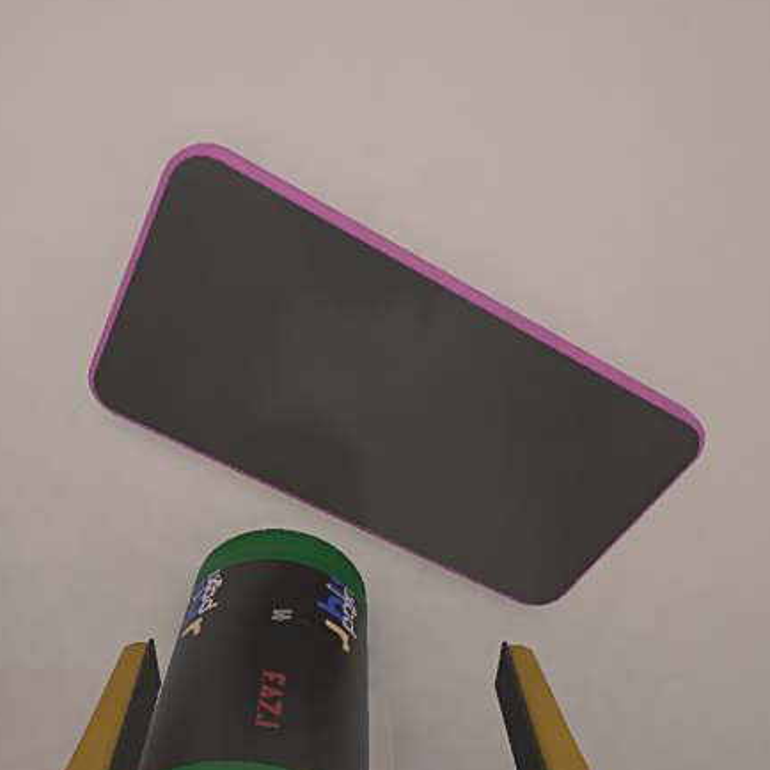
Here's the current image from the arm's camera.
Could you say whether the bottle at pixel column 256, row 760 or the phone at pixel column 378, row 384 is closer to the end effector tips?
the bottle
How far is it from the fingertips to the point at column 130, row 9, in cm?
around 14.0 centimetres
